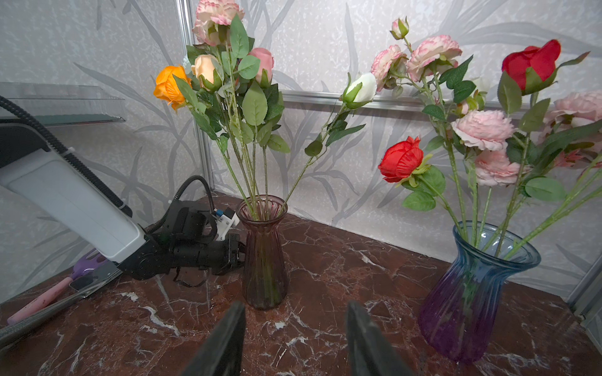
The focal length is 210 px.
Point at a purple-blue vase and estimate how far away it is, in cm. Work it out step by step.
Pixel: (458, 310)
Endpoints: (434, 347), (498, 242)
Size in the image = sqrt((498 - 434)^2 + (347 - 242)^2) = 123 px
Physical size ≈ 21.1 cm
Depth = focal length * physical size / size in the image = 210 * 21.1 / 123 = 36.0 cm
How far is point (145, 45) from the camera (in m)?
0.667
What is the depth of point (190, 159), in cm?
89.4
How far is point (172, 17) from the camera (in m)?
0.716
